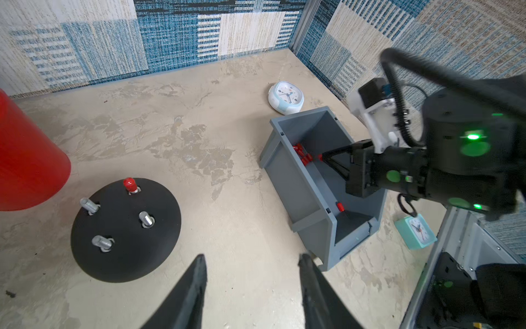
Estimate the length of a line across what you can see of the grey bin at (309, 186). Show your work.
True size ≈ 25.8 cm
Edge pixels: (278, 117), (360, 243)
Size in pixels = √((360 - 278)² + (243 - 117)²) = 150 px
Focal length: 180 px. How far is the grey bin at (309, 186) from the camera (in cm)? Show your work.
Depth = focal length × true size / size in pixels = 180 × 25.8 / 150 = 31.0 cm
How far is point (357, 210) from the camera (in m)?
0.39
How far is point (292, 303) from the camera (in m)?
0.30
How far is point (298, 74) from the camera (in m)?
0.65
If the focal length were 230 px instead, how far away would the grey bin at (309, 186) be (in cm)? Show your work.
Depth = focal length × true size / size in pixels = 230 × 25.8 / 150 = 39.6 cm
